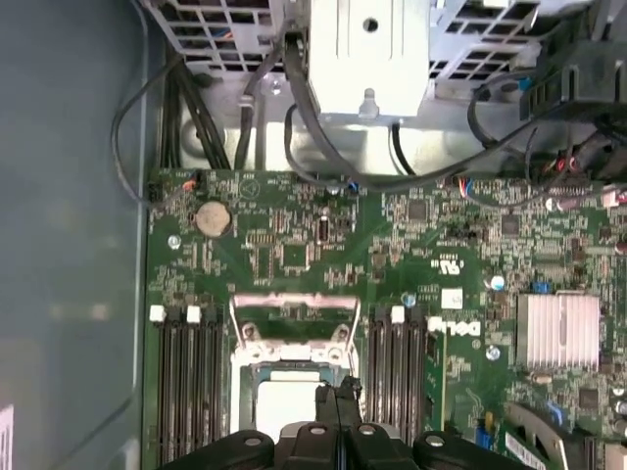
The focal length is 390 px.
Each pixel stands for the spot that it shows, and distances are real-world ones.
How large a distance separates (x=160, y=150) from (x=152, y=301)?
96 mm

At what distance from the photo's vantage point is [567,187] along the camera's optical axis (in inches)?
9.36

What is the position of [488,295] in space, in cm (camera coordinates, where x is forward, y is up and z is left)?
(24.0, -3.4, -10.9)

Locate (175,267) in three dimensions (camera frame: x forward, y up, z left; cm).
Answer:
(23.5, -1.7, 8.3)

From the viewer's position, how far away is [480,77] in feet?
0.796

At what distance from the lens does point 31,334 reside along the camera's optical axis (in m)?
0.139

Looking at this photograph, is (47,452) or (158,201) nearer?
(47,452)

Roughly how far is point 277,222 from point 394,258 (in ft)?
0.244

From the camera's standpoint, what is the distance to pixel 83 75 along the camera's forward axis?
0.552ft

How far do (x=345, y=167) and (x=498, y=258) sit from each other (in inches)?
4.70

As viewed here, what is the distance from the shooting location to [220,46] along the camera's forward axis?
0.213 m

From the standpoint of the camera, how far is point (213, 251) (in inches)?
9.28

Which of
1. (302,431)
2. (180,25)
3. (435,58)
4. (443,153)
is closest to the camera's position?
(302,431)

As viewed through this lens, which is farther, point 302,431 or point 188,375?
point 188,375

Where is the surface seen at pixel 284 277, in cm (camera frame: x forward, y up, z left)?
(23.7, -2.3, 1.7)

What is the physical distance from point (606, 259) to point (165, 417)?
290 millimetres

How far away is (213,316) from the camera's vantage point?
218 mm

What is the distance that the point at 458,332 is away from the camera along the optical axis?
239mm

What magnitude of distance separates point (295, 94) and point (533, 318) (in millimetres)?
189

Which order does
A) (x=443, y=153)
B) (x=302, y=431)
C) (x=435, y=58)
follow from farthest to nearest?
(x=443, y=153) > (x=435, y=58) > (x=302, y=431)

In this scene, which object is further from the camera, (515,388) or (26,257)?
(515,388)

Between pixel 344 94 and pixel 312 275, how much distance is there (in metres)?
0.115

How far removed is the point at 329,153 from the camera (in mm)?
182
